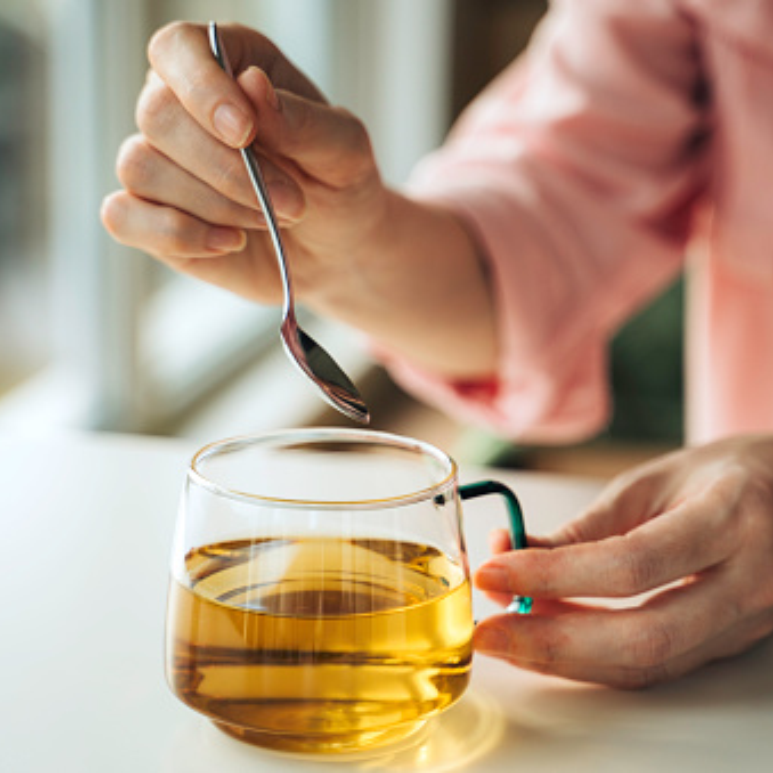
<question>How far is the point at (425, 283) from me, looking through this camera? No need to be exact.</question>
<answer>902 millimeters</answer>
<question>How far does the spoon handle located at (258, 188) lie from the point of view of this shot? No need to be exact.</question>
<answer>635 millimeters</answer>
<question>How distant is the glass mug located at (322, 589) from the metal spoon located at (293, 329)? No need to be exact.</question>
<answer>114 millimeters</answer>
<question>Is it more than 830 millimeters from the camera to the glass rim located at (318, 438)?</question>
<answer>no</answer>
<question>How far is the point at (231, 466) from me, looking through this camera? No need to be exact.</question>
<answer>629 millimeters</answer>
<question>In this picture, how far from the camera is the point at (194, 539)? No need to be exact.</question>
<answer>585 millimeters</answer>
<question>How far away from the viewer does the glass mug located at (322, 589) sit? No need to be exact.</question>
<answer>566 millimeters</answer>
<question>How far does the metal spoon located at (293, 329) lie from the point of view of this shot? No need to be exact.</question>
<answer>652 millimeters</answer>
